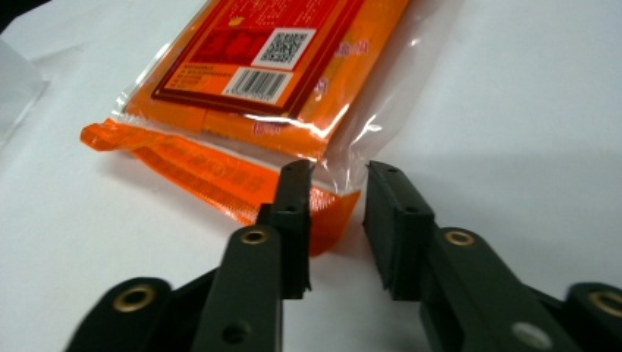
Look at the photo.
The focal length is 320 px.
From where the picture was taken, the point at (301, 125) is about 13 cm away.
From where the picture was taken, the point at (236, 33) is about 18 cm away.
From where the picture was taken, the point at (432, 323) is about 7 cm away.
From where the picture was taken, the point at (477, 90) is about 13 cm away.
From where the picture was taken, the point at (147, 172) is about 18 cm away.
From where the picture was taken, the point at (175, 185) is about 17 cm away.
